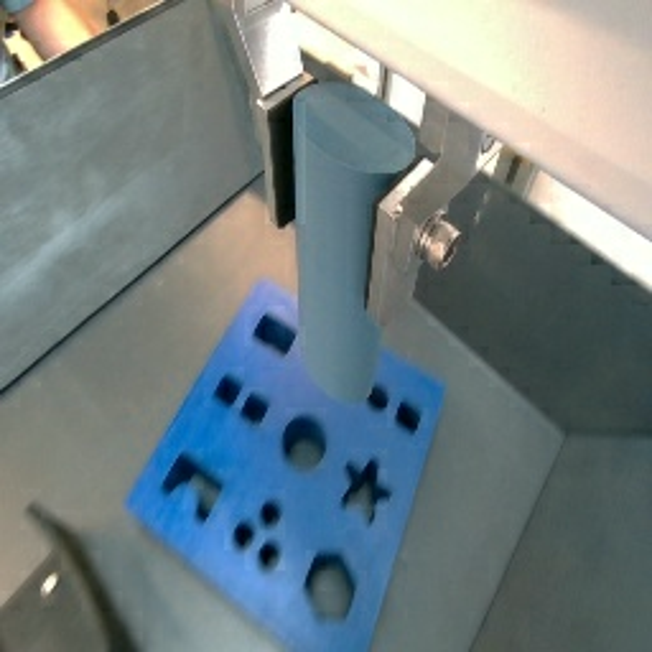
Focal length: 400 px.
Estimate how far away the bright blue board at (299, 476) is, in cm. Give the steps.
Real size ≈ 22.9 cm
Edges: (181, 406), (402, 538)
Size in pixels = √((402 − 181)² + (538 − 406)²) = 257 px
Depth = focal length × real size ÷ size in pixels = 400 × 22.9 ÷ 257 = 35.6 cm
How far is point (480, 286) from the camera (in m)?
0.452
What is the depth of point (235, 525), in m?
0.348
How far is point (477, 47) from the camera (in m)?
0.068
